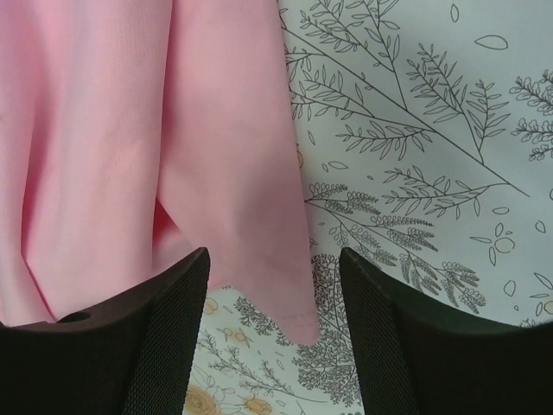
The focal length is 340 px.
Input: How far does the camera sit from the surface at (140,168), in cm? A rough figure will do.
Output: 16 centimeters
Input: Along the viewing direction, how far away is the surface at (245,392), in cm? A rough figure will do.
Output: 25 centimeters
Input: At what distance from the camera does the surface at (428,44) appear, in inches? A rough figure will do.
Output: 5 inches
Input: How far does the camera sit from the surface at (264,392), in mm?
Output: 244 millimeters
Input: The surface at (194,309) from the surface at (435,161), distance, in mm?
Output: 119 millimeters
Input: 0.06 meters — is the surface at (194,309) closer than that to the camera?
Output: no
